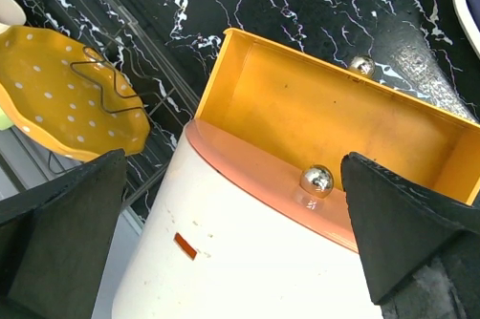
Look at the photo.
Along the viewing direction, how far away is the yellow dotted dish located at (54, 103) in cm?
About 39.6 cm.
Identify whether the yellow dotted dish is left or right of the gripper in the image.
It's left for the yellow dotted dish.
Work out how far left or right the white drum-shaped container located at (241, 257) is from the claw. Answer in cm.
About 0.4 cm right, I think.
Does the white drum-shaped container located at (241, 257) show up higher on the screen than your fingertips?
No.
